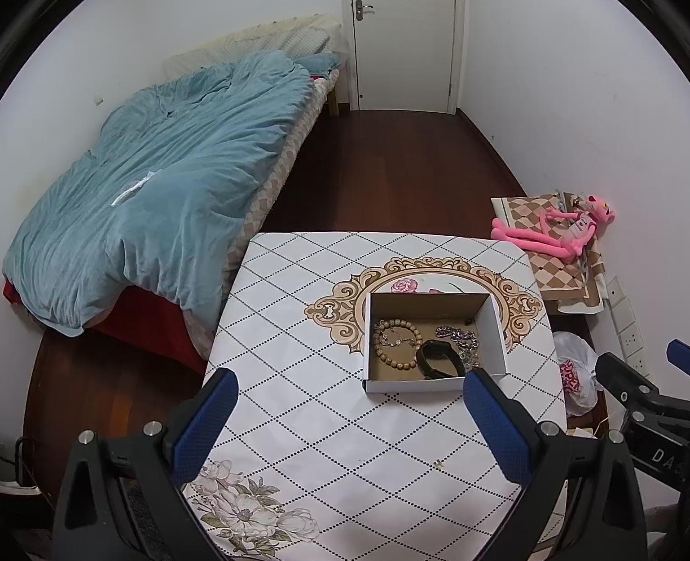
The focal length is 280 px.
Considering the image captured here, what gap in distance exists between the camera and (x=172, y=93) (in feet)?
4.152

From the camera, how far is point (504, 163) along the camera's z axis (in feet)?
4.458

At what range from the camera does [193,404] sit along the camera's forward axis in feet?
0.262

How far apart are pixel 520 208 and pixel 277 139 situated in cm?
87.7

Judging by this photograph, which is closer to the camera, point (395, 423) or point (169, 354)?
point (395, 423)

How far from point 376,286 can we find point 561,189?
1.035m

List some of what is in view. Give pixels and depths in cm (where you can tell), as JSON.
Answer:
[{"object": "wooden bead bracelet", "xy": [394, 364]}, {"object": "blue duvet", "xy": [158, 187], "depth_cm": 40.6}, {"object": "black watch", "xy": [441, 364], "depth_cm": 36.2}, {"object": "pink plush toy", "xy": [566, 227], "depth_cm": 76.0}, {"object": "patterned table", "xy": [302, 411], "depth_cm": 34.0}, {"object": "chunky silver chain", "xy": [463, 337]}]

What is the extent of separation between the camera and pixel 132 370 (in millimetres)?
817

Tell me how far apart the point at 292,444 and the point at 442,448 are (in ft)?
0.650

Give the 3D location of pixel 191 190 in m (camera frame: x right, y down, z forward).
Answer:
(-0.273, -0.162, 0.420)

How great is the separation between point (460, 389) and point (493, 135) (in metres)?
1.752

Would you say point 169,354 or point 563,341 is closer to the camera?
point 169,354

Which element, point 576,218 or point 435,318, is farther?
point 576,218

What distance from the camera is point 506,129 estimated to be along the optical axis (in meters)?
1.245

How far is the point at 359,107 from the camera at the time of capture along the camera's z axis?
2.059 meters

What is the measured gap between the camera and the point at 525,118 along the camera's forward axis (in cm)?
101.1

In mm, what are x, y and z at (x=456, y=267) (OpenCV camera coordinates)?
(198, -23, 464)

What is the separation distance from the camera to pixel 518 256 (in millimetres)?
472
